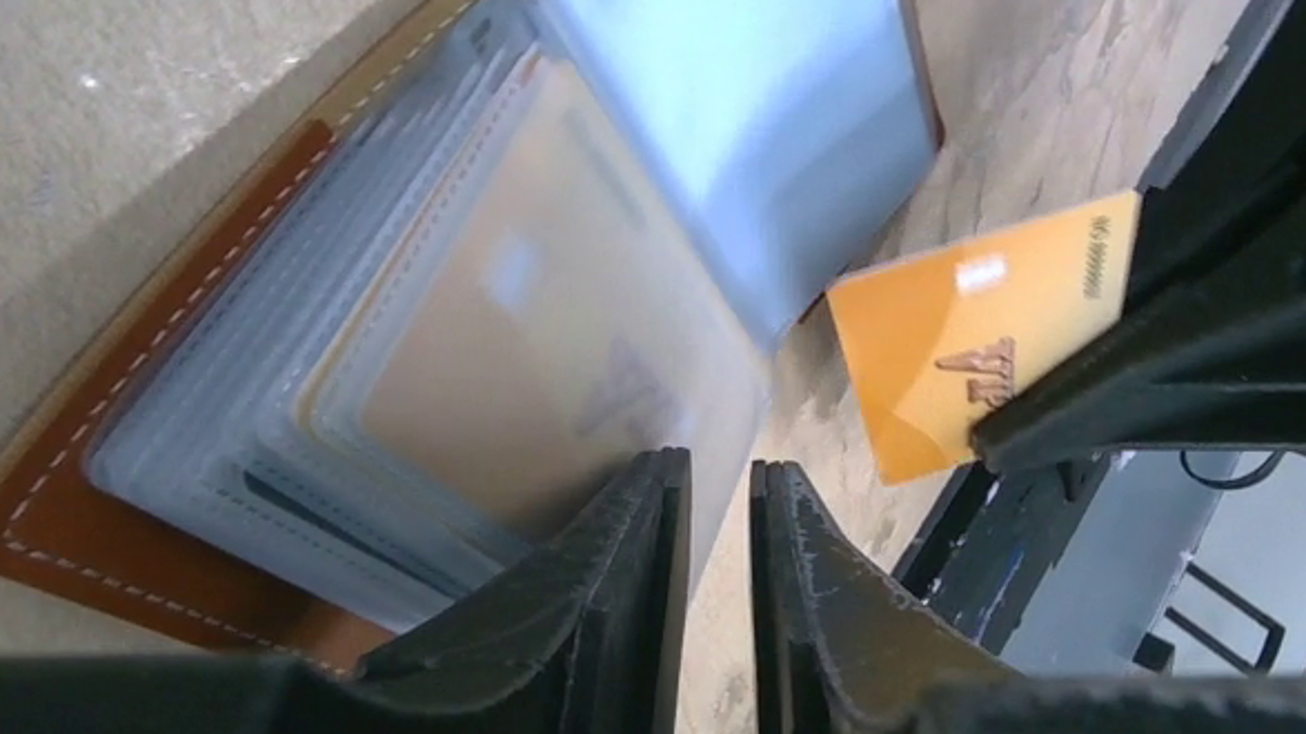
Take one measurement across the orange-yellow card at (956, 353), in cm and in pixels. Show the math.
Physical size ≈ 5.4 cm
Endpoints: (854, 384), (1123, 304)
Apparent size = √((1123 - 854)² + (384 - 304)²) = 281 px
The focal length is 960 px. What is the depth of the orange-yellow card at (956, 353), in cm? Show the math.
Distance = focal length × physical size / apparent size = 960 × 5.4 / 281 = 18.4 cm
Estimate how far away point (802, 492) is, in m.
0.123
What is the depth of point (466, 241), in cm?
11.3
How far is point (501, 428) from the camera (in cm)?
12.6
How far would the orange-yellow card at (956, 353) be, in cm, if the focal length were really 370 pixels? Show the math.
Distance = focal length × physical size / apparent size = 370 × 5.4 / 281 = 7.1 cm
